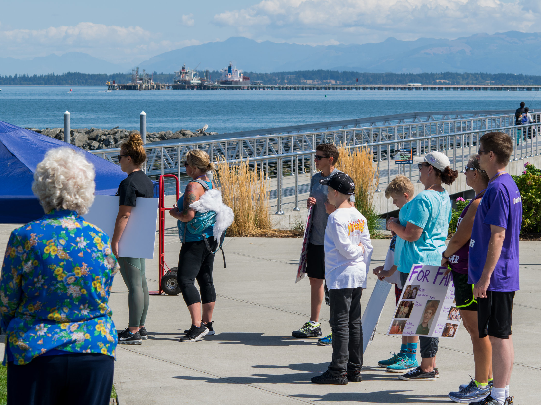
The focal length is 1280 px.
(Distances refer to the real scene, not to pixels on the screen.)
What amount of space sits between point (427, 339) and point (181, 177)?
39.3 meters

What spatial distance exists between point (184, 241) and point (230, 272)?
18.6 ft

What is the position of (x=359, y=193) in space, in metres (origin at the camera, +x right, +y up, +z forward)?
(1.57, 0.16, 22.68)

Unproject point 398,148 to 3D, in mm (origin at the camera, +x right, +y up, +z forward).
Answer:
(3403, 1425, 33922)

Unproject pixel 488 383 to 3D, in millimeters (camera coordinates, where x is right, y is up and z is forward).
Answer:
(1457, -1213, 8564)

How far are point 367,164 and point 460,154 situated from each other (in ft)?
74.5

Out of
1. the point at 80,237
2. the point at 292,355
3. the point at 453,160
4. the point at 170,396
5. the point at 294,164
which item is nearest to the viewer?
the point at 80,237

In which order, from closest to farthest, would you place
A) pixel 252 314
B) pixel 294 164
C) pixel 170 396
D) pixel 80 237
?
1. pixel 80 237
2. pixel 170 396
3. pixel 252 314
4. pixel 294 164

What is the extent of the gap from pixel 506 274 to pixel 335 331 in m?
1.65

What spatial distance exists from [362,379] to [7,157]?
13.9ft

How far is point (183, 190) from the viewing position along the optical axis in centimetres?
3717

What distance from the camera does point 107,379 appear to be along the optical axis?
5456mm

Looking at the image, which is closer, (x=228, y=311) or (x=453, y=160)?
(x=228, y=311)

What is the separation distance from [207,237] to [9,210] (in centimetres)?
175

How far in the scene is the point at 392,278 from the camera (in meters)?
9.78

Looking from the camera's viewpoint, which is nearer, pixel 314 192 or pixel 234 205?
pixel 314 192

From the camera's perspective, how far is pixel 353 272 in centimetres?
903

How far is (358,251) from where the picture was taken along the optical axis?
901 cm

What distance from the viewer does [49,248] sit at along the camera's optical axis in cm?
521

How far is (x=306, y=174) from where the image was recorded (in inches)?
1292

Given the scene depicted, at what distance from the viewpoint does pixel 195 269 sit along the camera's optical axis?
37.2 ft

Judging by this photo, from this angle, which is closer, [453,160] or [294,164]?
[453,160]

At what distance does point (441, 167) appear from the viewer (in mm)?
9213
